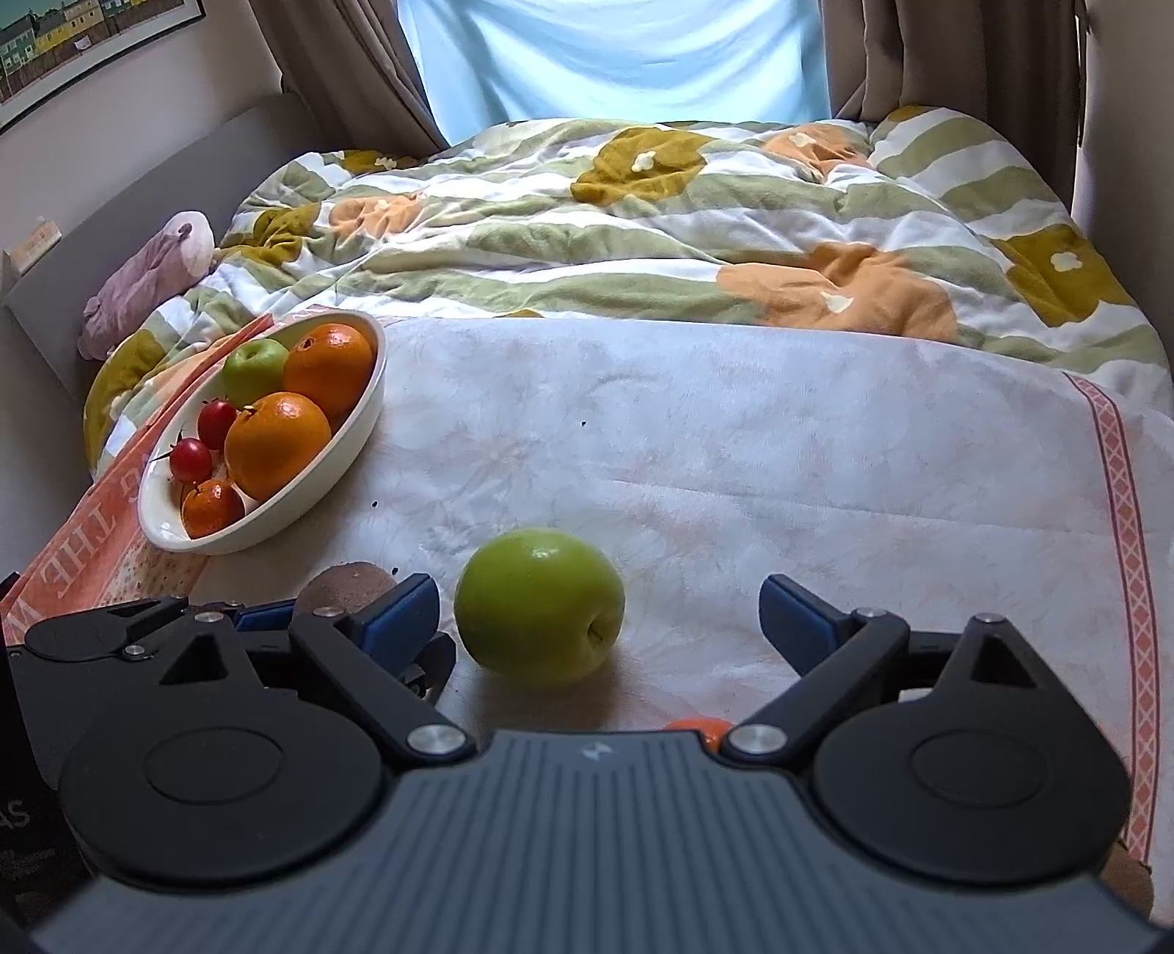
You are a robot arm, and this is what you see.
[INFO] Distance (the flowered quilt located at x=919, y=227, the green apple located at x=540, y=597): 27.4 in
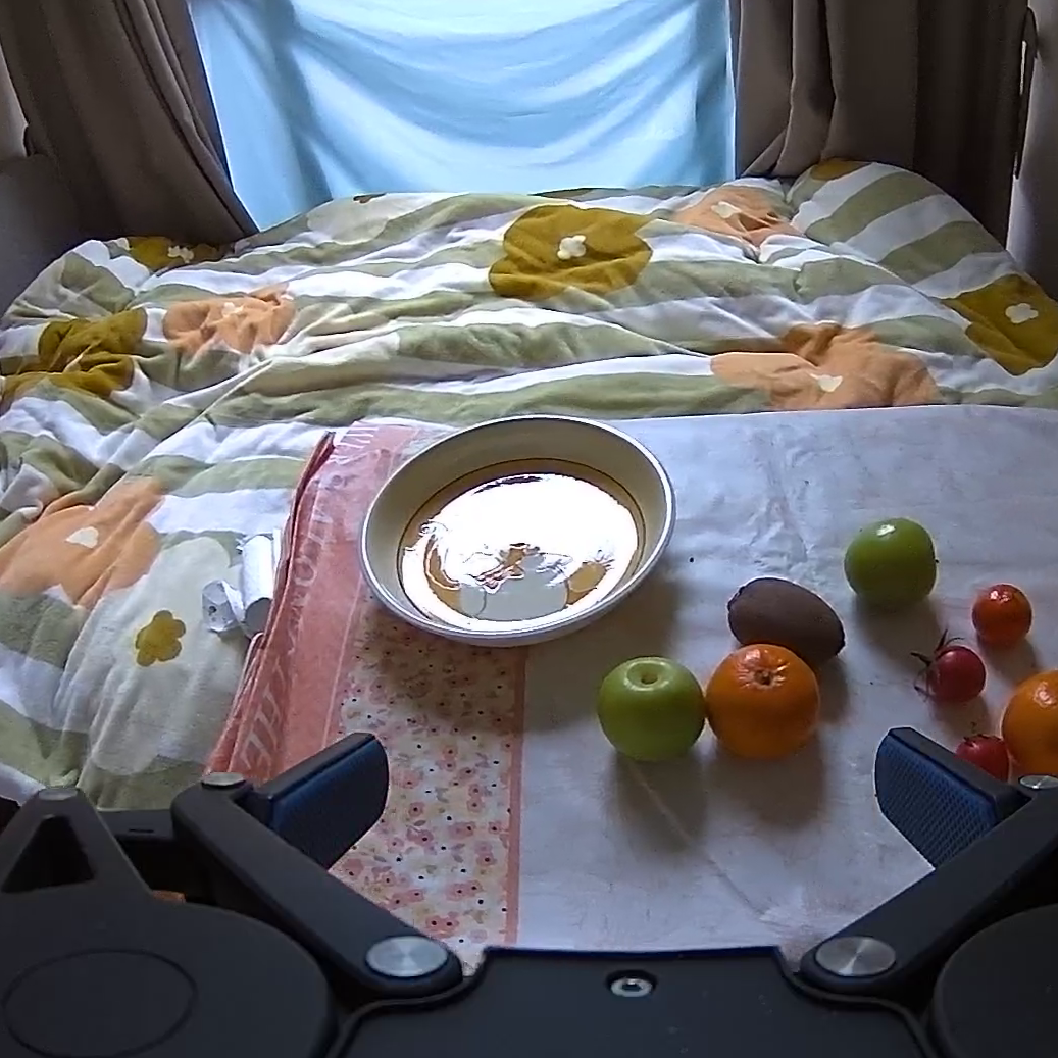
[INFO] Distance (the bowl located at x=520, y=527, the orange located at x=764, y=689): 8.3 in
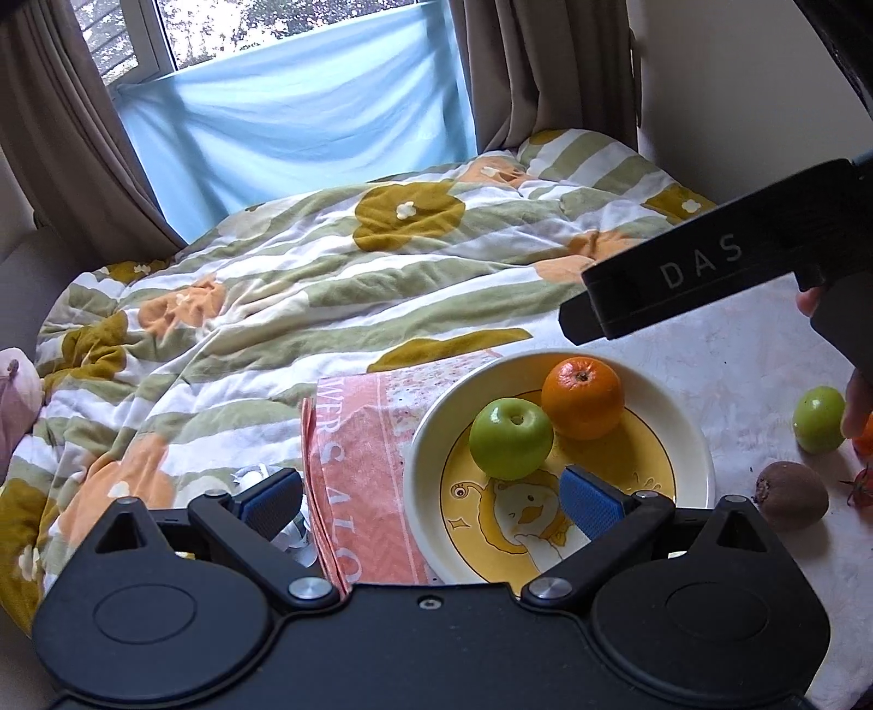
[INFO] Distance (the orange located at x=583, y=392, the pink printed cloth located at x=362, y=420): 6.9 in
